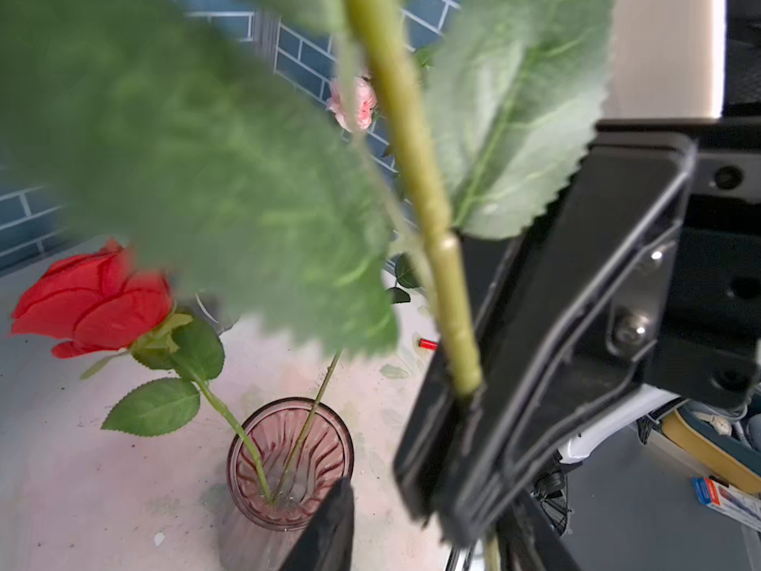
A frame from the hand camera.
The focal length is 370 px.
The red rose located at <94, 305> — depth (mm)? Number only. 207
Is the tool tip left of the red rose located at <94, 305>? Yes or no? No
